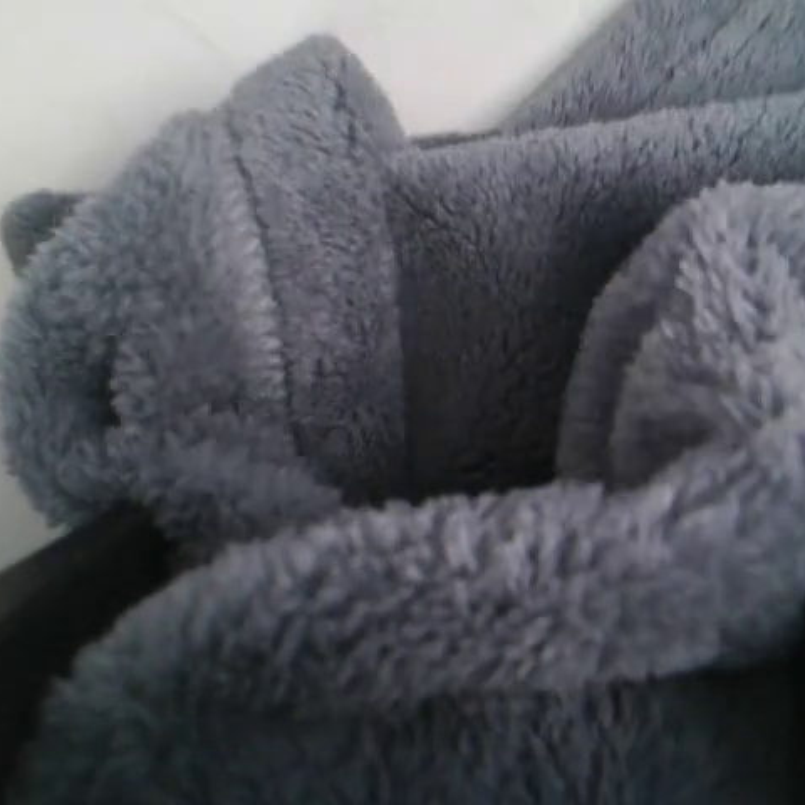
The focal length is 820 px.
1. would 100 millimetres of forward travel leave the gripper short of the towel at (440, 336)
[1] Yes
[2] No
[2]
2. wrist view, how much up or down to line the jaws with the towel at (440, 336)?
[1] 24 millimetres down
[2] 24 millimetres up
[2]
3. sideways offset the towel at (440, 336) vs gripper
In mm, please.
7 millimetres to the left
